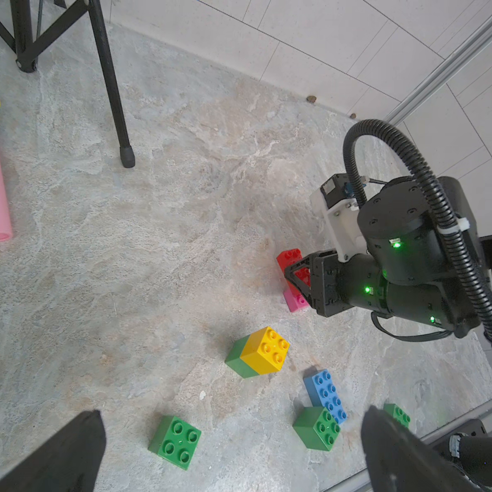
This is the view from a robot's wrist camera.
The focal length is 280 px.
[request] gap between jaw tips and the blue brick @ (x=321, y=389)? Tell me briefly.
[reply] About 304 millimeters.
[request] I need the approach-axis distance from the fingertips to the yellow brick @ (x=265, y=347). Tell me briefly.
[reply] That'd be 153 millimeters.
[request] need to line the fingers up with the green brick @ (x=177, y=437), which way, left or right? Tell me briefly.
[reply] left
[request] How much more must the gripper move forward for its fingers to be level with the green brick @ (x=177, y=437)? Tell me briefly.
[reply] The green brick @ (x=177, y=437) is 94 millimeters ahead.
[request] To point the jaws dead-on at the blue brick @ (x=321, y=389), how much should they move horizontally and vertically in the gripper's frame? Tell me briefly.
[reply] It's 113 millimeters to the right and 210 millimeters down.
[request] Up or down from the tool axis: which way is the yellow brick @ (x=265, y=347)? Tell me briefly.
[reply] The gripper should go down.
